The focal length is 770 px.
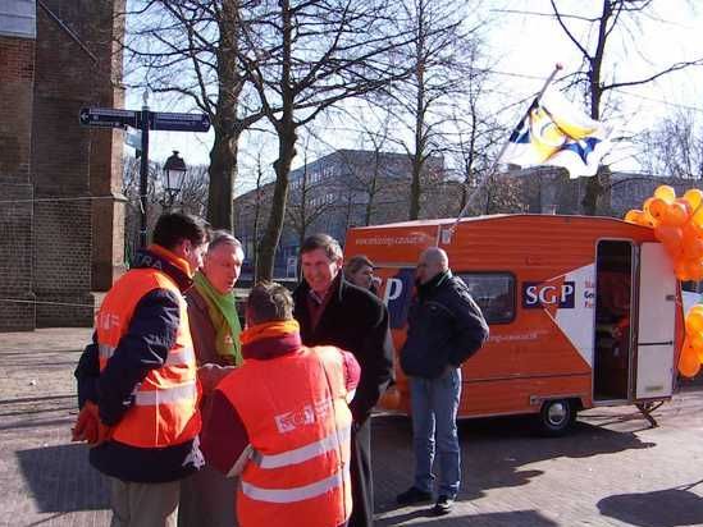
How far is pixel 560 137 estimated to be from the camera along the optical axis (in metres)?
9.57

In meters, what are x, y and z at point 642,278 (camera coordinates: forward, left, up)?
(9.09, -3.46, -0.18)

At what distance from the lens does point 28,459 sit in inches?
279

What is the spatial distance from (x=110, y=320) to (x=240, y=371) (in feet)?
2.16

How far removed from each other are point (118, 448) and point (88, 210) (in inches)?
673

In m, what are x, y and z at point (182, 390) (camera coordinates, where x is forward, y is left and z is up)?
(3.25, 0.70, -0.53)

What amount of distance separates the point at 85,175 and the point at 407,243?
13701 millimetres

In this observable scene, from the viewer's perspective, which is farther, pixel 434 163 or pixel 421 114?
pixel 434 163

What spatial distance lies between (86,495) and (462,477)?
3.25m

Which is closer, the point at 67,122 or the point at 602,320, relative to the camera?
the point at 602,320

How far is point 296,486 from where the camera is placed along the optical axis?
2890mm

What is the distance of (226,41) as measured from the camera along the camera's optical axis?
1115cm

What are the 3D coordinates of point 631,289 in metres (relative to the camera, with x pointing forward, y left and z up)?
(9.18, -3.37, -0.32)

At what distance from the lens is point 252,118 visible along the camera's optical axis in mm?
13166

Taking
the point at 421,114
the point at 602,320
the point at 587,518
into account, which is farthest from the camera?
the point at 421,114

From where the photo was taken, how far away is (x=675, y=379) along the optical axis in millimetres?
9408

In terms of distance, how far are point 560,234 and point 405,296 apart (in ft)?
6.44

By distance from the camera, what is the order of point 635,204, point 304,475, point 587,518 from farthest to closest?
point 635,204, point 587,518, point 304,475

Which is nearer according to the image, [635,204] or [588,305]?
[588,305]

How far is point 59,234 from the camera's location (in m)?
18.9

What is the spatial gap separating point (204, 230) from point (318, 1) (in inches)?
360

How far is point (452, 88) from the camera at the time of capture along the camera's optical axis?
42.2 feet

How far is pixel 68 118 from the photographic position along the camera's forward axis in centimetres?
1998
